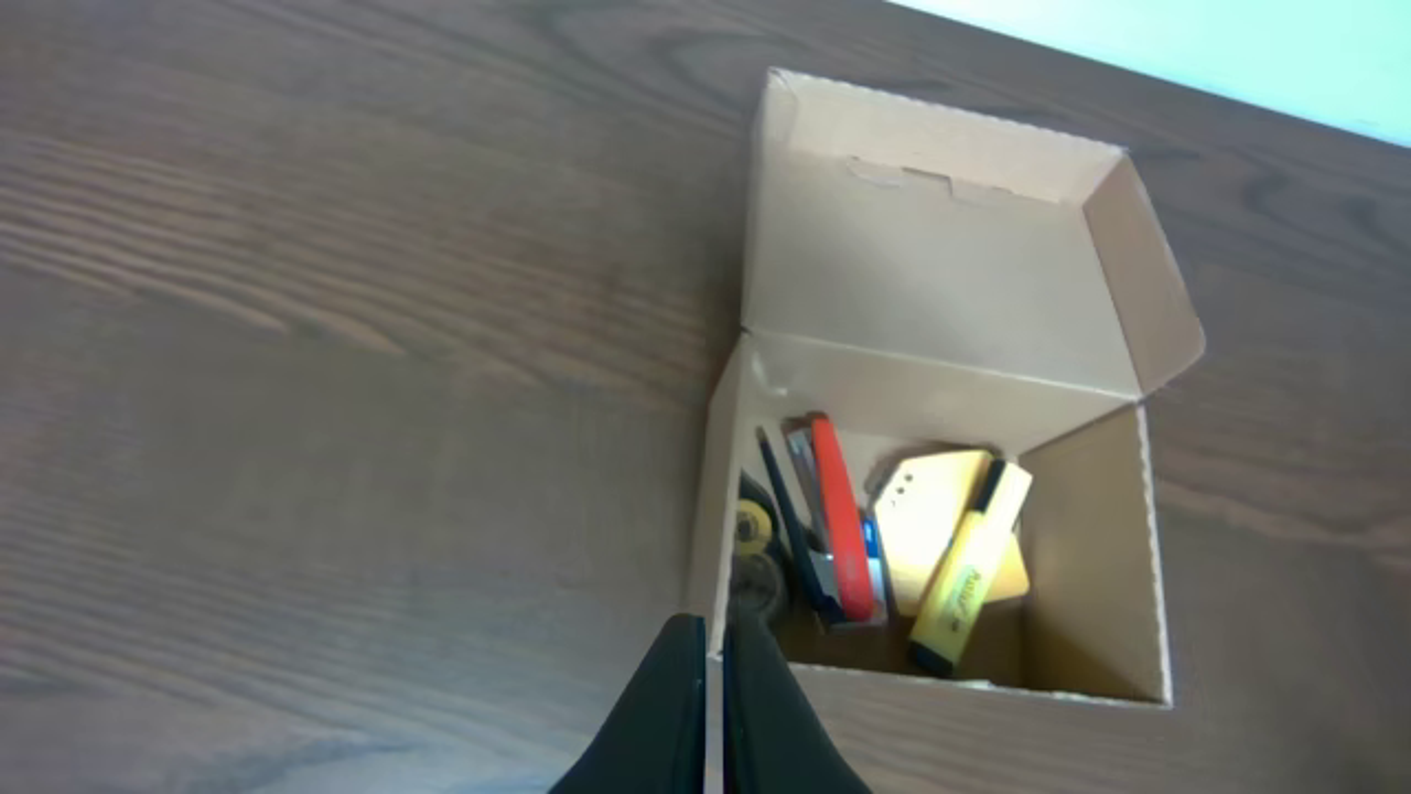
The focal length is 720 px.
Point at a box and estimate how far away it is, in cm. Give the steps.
Position in the image: (973, 316)
Edge pixels: (728, 362), (1144, 413)
Size in pixels = √((1144 − 728)² + (413 − 362)²) = 419 px
Real size ≈ 19.6 cm
Depth = focal length × real size ÷ size in pixels = 720 × 19.6 ÷ 419 = 33.7 cm
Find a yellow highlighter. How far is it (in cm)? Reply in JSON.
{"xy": [957, 592], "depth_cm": 35.5}
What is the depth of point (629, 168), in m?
0.442
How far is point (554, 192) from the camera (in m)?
0.428
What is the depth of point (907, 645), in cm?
36.7
